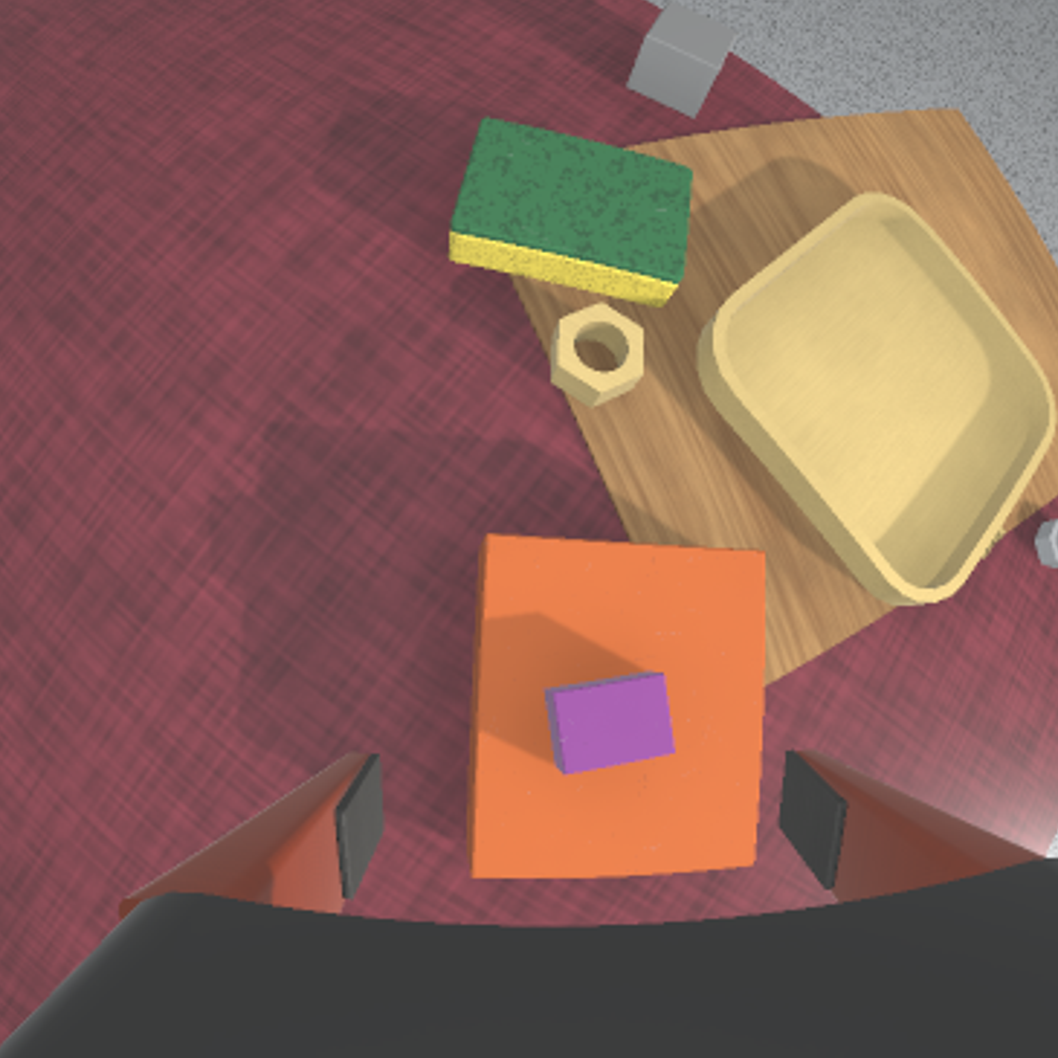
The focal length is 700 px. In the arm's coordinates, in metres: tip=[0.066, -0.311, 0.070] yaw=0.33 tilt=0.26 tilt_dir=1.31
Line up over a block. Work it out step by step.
Block: at (610, 723)
Spot straight below the gripper: (513, 727)
Error right in the image ≈ 0.031 m
Error up in the image ≈ 0.003 m
Image right, in the arm's axes = (cos(yaw), sin(yaw)) = (cos(0.33), sin(0.33)) = (0.946, 0.324)
Image up, in the arm's axes = (-sin(yaw), cos(yaw)) = (-0.324, 0.946)
Move = error right · image right + error up · image up = 0.031 · (0.946, 0.324) + 0.003 · (-0.324, 0.946) = (0.028, 0.013) m
Target = tip + move = (0.066, -0.311) + (0.028, 0.013) = (0.094, -0.298) m
Length of the move = √(0.028² + 0.013²) = 0.031 m
Already lined up (within 0.02 m)? 0.031 ≥ 0.02, so no
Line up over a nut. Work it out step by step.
Nut: at (613, 340)
Spot straight below the gripper: (513, 727)
Error right in the image ≈ 0.047 m
Error up in the image ≈ 0.168 m
Image right, in the arm's axes = (cos(yaw), sin(yaw)) = (cos(0.33), sin(0.33)) = (0.946, 0.324)
Image up, in the arm's axes = (-sin(yaw), cos(yaw)) = (-0.324, 0.946)
Move = error right · image right + error up · image up = 0.047 · (0.946, 0.324) + 0.168 · (-0.324, 0.946) = (-0.010, 0.174) m
Target = tip + move = (0.066, -0.311) + (-0.010, 0.174) = (0.056, -0.137) m
Length of the move = √((-0.010)² + 0.174²) = 0.174 m
Already lined up (within 0.02 m)? 0.174 ≥ 0.02, so no
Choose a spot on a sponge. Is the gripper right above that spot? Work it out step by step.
Sponge: at (572, 213)
Spot straight below the gripper: (513, 727)
Error right in the image ≈ 0.023 m
Error up in the image ≈ 0.221 m
Image right, in the arm's axes = (cos(yaw), sin(yaw)) = (cos(0.33), sin(0.33)) = (0.946, 0.324)
Image up, in the arm's axes = (-sin(yaw), cos(yaw)) = (-0.324, 0.946)
Move = error right · image right + error up · image up = 0.023 · (0.946, 0.324) + 0.221 · (-0.324, 0.946) = (-0.050, 0.217) m
Target = tip + move = (0.066, -0.311) + (-0.050, 0.217) = (0.016, -0.094) m
Length of the move = √((-0.050)² + 0.217²) = 0.223 m
Lined up (within 0.02 m)? 0.223 ≥ 0.02, so no
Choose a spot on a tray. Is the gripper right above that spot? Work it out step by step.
Tray: at (882, 395)
Spot straight below the gripper: (513, 727)
Error right in the image ≈ 0.199 m
Error up in the image ≈ 0.158 m
Image right, in the arm's axes = (cos(yaw), sin(yaw)) = (cos(0.33), sin(0.33)) = (0.946, 0.324)
Image up, in the arm's axes = (-sin(yaw), cos(yaw)) = (-0.324, 0.946)
Move = error right · image right + error up · image up = 0.199 · (0.946, 0.324) + 0.158 · (-0.324, 0.946) = (0.137, 0.214) m
Target = tip + move = (0.066, -0.311) + (0.137, 0.214) = (0.203, -0.097) m
Length of the move = √(0.137² + 0.214²) = 0.254 m
Lined up (within 0.02 m)? 0.254 ≥ 0.02, so no
